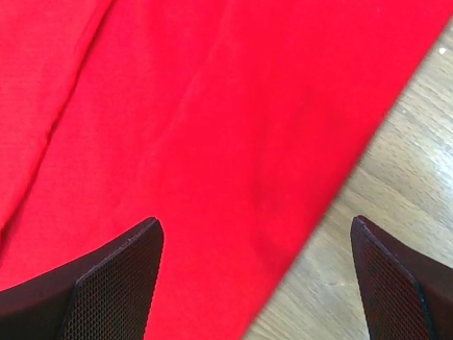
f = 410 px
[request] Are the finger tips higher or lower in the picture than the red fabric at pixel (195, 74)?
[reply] lower
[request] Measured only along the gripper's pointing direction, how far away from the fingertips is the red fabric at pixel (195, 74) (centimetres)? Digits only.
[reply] 11.7
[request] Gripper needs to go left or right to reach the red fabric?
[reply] left
